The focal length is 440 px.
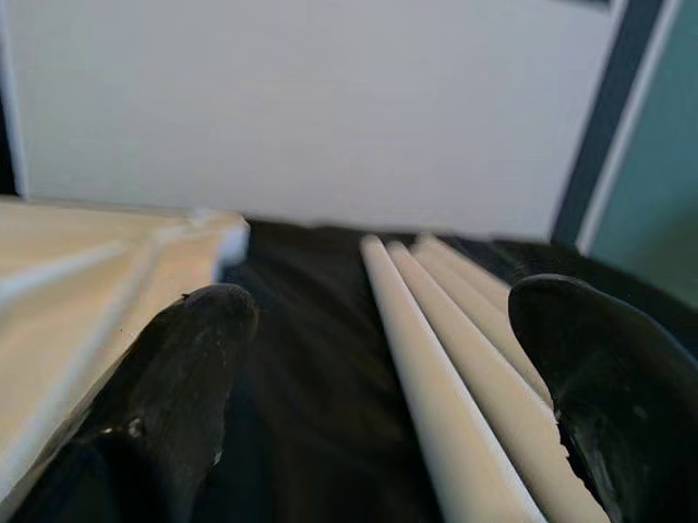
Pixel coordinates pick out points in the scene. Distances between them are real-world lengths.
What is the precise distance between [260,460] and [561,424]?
141mm

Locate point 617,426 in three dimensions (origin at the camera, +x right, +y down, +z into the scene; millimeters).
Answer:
(41, 26, 67)

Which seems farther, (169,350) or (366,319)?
(366,319)

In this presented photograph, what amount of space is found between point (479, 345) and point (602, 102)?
62.3 centimetres

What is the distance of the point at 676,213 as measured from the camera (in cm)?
85.9

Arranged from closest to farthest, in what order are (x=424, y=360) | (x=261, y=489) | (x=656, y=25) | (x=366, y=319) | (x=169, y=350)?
(x=169, y=350)
(x=261, y=489)
(x=424, y=360)
(x=366, y=319)
(x=656, y=25)

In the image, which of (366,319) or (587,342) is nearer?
(587,342)

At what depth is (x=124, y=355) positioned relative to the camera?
0.066m

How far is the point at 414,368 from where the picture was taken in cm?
25.3

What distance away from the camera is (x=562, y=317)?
3.22 inches

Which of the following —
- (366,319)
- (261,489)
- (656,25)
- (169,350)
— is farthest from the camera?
(656,25)

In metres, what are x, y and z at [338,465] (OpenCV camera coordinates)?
(-0.004, 0.093, 0.196)

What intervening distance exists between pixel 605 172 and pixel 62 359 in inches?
32.38

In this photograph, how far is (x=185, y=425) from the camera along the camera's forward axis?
0.067 metres

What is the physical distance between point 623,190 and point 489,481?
82.2 cm

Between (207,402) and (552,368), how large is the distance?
64 mm

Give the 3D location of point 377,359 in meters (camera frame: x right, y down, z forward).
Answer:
(0.020, 0.069, 0.296)

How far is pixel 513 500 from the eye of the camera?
0.148m

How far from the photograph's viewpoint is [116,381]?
61 mm

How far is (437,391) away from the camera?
0.223 meters

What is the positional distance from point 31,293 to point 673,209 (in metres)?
1.021

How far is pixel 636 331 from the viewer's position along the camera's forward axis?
0.067 metres

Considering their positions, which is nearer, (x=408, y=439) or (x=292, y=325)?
(x=408, y=439)
